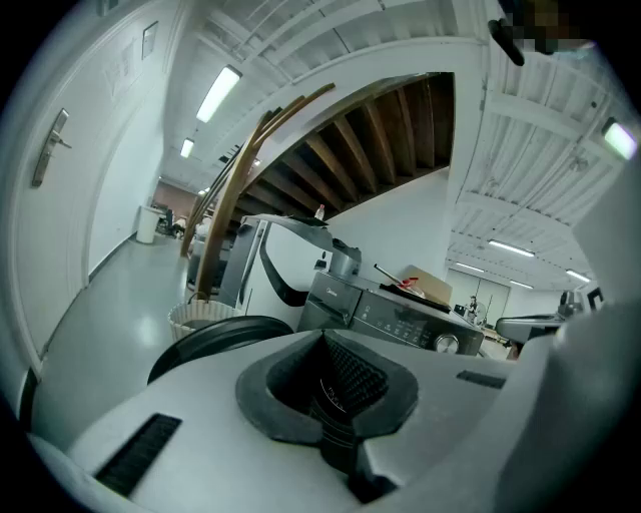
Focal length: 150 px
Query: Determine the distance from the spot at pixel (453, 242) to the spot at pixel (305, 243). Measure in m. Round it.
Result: 4.9 m
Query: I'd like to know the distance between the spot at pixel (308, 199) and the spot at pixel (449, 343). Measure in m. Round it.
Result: 1.9 m
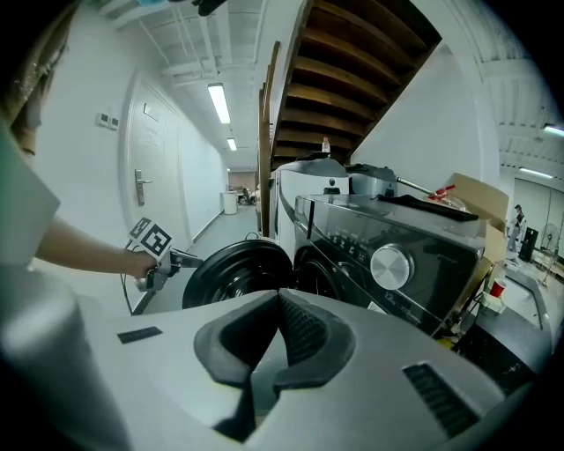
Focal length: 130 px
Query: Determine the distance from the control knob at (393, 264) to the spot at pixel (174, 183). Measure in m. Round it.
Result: 2.2 m
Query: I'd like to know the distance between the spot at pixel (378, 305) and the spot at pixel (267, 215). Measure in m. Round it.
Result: 1.8 m
